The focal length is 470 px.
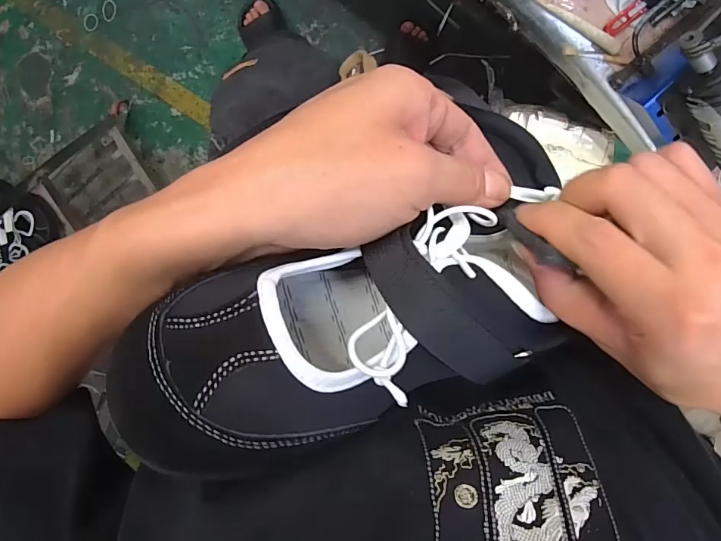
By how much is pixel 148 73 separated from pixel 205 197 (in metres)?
1.331

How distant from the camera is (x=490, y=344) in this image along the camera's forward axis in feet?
0.564

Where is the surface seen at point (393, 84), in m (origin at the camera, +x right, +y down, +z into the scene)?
(0.010, -0.070, 0.165)

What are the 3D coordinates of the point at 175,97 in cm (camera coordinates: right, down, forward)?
(-56.6, -51.2, 124.5)

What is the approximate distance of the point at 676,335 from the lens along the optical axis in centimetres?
12.8

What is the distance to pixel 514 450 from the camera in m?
0.170

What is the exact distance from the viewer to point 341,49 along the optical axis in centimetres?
117.2

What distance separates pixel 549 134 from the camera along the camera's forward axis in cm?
73.4

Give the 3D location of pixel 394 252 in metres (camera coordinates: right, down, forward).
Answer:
(0.013, -0.007, 0.173)

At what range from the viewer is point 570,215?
0.163 metres

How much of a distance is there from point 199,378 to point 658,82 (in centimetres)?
57.6

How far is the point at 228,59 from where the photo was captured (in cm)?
118.2

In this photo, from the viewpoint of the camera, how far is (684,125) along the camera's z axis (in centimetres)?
44.6

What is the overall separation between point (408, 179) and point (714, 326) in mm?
121

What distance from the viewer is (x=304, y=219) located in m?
0.156
